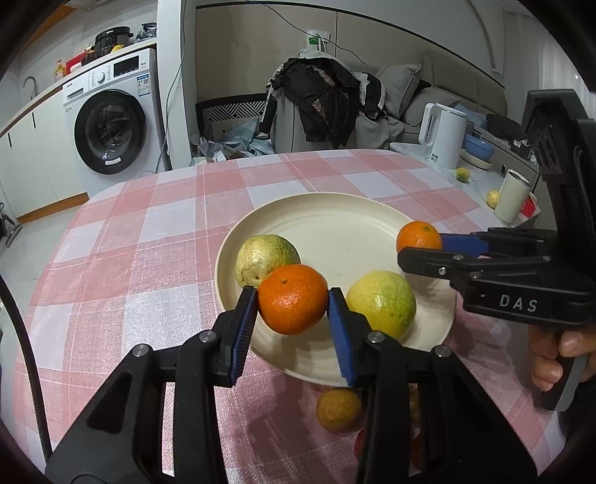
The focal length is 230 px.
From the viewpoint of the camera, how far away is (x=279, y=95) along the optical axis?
1.195 m

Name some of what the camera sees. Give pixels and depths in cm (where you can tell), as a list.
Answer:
- small yellow-brown fruit [337,410]: 11.0 cm
- cup [512,199]
- cream plate [335,220]: 29.4 cm
- orange [292,298]: 12.1 cm
- white kettle [443,136]: 74.4 cm

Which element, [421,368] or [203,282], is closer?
[421,368]

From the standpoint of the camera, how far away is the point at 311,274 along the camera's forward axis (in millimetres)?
133

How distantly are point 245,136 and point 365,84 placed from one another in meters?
0.935

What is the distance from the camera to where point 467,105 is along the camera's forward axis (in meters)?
1.933

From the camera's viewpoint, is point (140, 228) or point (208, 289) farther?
point (140, 228)

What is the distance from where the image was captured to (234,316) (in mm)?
94

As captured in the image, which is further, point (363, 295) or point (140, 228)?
point (140, 228)

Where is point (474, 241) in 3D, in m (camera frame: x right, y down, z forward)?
(0.161, 0.007, 0.155)

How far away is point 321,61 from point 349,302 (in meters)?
1.378

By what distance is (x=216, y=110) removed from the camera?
1.673 metres

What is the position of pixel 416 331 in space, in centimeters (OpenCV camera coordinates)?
(11.0, 8.6, 16.9)

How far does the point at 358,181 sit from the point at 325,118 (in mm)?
855

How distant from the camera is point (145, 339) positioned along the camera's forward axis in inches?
6.42

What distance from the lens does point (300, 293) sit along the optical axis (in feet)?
0.402

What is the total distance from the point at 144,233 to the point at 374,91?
4.937ft

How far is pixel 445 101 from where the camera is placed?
1.279 meters
